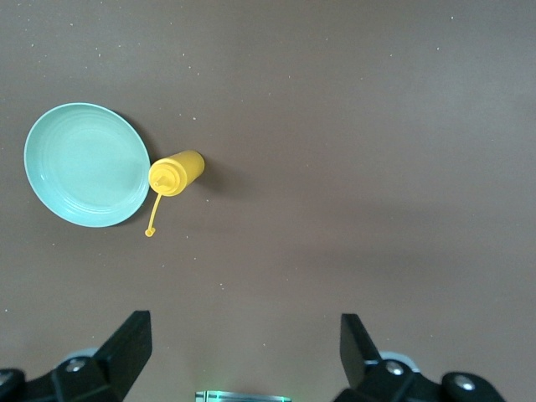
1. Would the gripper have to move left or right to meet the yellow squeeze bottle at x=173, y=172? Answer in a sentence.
The yellow squeeze bottle at x=173, y=172 is positioned to the gripper's left.
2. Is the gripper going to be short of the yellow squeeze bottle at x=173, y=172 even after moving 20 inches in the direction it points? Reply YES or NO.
NO.
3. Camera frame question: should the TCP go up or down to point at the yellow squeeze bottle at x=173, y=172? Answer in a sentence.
To point straight at the yellow squeeze bottle at x=173, y=172, the robot's hand shifts in its camera picture up.
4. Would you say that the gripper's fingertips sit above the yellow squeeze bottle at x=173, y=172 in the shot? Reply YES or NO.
NO.
